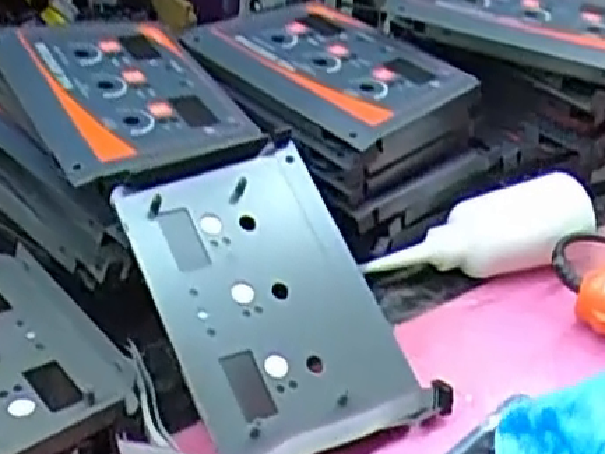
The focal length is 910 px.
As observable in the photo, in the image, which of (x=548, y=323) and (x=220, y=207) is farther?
(x=548, y=323)

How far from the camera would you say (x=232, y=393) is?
473mm

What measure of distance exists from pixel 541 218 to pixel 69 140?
32.0cm

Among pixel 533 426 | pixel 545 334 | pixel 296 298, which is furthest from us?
pixel 545 334

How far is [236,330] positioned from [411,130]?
0.626 ft

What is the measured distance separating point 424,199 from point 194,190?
17.3 cm

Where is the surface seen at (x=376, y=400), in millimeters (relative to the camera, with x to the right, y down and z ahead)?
(41, 95, 496)

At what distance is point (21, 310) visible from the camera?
53.3 centimetres

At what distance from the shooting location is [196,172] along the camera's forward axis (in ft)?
1.750

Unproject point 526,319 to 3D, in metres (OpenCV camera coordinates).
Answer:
(0.149, 0.062, 0.599)

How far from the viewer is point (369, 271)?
61.3 cm

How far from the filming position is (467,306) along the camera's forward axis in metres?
0.602

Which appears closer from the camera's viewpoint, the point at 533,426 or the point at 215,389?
the point at 533,426

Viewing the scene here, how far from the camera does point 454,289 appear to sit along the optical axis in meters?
0.626

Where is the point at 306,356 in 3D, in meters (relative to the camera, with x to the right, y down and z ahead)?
(0.002, 0.071, 0.499)

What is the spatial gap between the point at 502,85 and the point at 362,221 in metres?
0.150

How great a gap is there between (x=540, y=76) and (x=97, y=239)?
31.1 cm

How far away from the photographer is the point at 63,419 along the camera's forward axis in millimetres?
464

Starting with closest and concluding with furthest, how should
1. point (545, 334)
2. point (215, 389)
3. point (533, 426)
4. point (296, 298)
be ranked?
point (533, 426), point (215, 389), point (296, 298), point (545, 334)

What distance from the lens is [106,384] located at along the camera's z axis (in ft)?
1.567

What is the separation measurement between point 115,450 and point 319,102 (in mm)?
240

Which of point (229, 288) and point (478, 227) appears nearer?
point (229, 288)

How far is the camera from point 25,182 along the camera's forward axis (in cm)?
57.9
